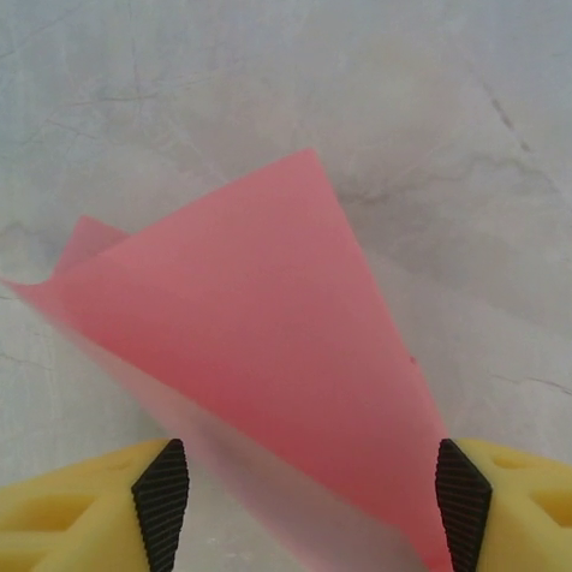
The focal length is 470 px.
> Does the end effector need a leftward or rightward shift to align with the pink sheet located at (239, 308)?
Left.
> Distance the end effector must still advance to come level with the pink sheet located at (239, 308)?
Approx. 0.037 m.
